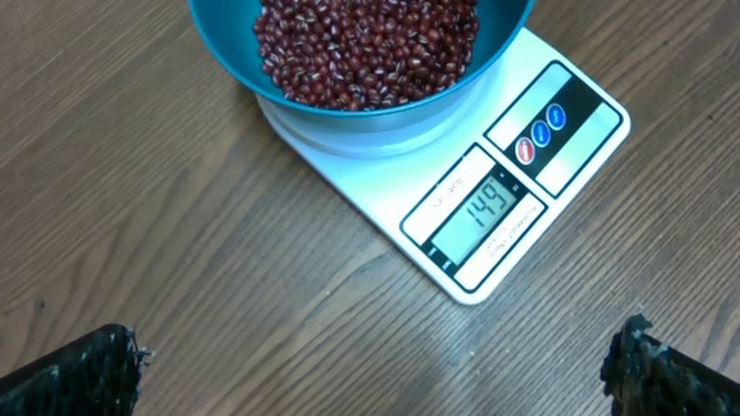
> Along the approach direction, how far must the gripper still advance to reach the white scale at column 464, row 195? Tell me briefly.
About 17.7 cm, forward only.
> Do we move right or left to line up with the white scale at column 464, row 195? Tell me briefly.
Confirmed: right.
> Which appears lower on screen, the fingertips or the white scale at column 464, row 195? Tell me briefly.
In the picture, the fingertips appear lower than the white scale at column 464, row 195.
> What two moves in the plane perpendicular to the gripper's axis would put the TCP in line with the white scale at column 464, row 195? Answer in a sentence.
You'd move 4.8 cm to the right and 5.9 cm down.
